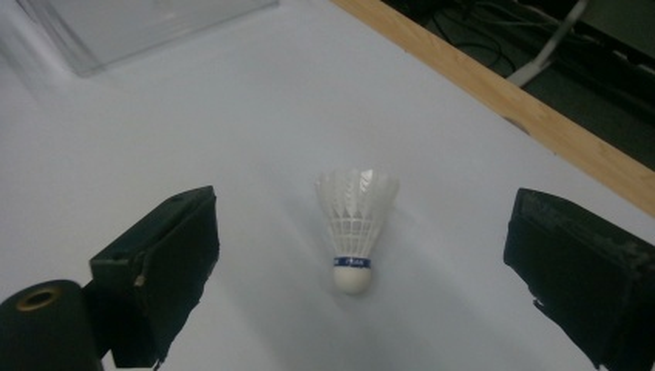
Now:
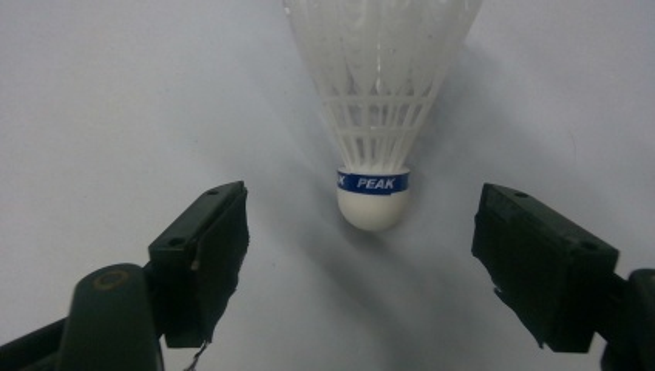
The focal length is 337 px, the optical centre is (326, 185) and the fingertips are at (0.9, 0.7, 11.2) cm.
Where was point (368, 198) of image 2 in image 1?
[350, 269]
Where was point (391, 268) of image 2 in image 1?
[360, 322]
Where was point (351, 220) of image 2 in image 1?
[339, 284]
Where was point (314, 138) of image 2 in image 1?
[320, 247]
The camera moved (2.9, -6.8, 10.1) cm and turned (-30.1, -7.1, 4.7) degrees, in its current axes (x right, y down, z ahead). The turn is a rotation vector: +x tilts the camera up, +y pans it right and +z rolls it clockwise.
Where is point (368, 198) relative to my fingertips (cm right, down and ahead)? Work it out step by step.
Same point in image 1: (350, 269)
Lens distortion: small
Without the rotation = (350, 269) rotated by (30.1, 7.1, -4.7) degrees = (394, 83)
Shift in y = 83 - 198 = -115 px
Pixels from centre = 83 - 185 = -102 px
Depth = (focal length × move down - pixels from centre × move ahead) / shift = (337 × (-6.8) - (-102) × 10.1) / (-115) = (-2291.6 - (-1030.2)) / (-115) = -1261.4 / (-115) = 11.0 cm
Right of the camera = (x - centre x) × depth / focal length = (368 - 326) × 11.0 / 337 = 1.4 cm
Down from the camera = (y - centre y) × depth / focal length = (198 - 185) × 11.0 / 337 = 0.4 cm
From the fingertips = (right, down, depth) - fingertips = (1.4, 0.4, 11.0) - (0.9, 0.7, 11.2) = (0.5, -0.3, -0.2) cm
Would closing now pinch that exact spot? yes
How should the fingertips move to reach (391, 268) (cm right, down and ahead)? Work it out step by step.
Same point in image 1: (360, 322)
Lens distortion: small
Without the rotation = (360, 322) rotated by (30.1, 7.1, -4.7) degrees = (404, 134)
Shift in y = 134 - 268 = -134 px
Pixels from centre = 134 - 185 = -51 px
Depth = (focal length × move down - pixels from centre × move ahead) / shift = (337 × (-6.8) - (-51) × 10.1) / (-134) = (-2291.6 - (-515.1)) / (-134) = -1776.5 / (-134) = 13.3 cm
Right of the camera = (x - centre x) × depth / focal length = (391 - 326) × 13.3 / 337 = 2.6 cm
Down from the camera = (y - centre y) × depth / focal length = (268 - 185) × 13.3 / 337 = 3.3 cm
From the fingertips = (right, down, depth) - fingertips = (2.6, 3.3, 13.3) - (0.9, 0.7, 11.2) = (1.7, 2.6, 2.1) cm
Would closing now pinch that exact spot? no
